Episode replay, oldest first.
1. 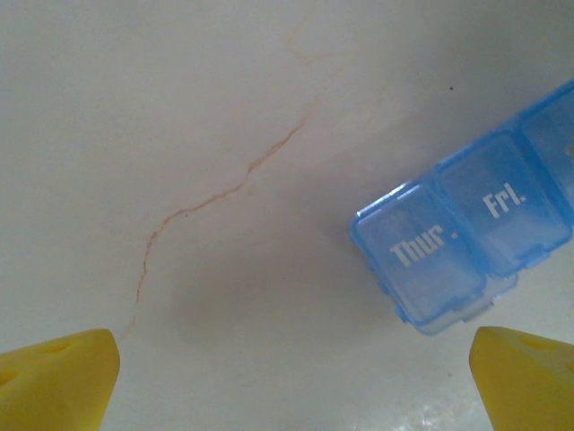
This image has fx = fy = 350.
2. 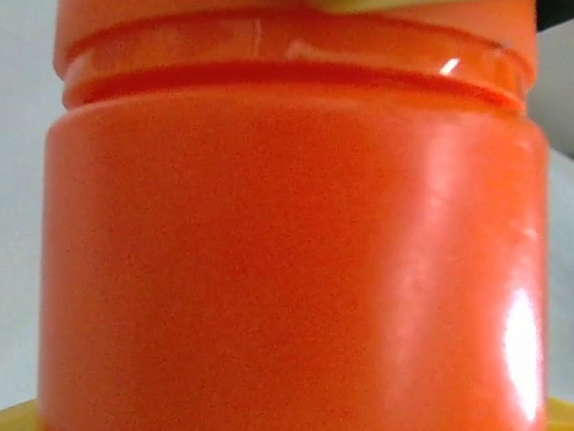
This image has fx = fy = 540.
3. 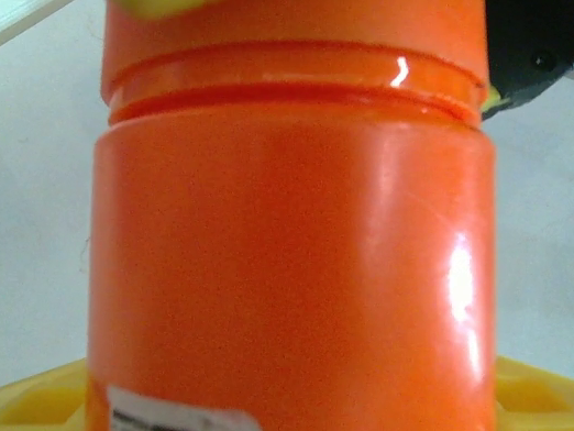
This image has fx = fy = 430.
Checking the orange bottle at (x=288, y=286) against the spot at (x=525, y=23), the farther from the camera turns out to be the spot at (x=525, y=23).
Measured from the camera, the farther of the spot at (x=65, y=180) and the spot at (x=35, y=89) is the spot at (x=35, y=89).
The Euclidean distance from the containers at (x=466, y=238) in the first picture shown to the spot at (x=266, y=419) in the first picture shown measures 9.7 cm.
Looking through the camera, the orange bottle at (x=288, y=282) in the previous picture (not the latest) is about 5.0 cm away.
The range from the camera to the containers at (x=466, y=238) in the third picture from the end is 10.3 cm.
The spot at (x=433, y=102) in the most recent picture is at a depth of 5.8 cm.
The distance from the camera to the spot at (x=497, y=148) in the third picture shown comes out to 43.6 cm.
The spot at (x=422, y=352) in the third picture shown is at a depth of 5.4 cm.
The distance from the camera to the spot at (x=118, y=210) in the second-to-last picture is 5.4 cm.
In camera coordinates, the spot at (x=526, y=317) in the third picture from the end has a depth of 12.4 cm.
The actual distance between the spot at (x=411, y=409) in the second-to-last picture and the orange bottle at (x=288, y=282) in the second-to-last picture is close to 1.7 cm.
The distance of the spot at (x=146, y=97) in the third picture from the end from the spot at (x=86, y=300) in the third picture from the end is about 8.1 cm.
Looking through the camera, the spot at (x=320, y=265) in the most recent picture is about 5.1 cm away.
